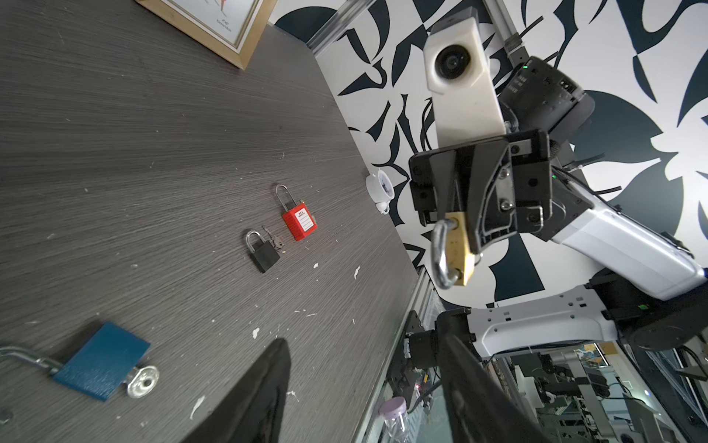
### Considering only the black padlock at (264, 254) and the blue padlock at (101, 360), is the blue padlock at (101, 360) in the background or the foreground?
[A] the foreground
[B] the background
[A]

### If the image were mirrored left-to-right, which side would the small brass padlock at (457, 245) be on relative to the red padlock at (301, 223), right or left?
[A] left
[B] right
[A]

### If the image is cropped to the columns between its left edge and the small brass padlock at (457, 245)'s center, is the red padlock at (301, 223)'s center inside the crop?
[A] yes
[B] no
[A]

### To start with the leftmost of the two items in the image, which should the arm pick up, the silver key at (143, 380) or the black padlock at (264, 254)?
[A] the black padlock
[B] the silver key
[B]

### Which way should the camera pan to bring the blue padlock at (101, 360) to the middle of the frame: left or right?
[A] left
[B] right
[A]

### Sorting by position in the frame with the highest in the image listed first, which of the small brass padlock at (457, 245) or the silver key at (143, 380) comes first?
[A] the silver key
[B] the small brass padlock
[B]

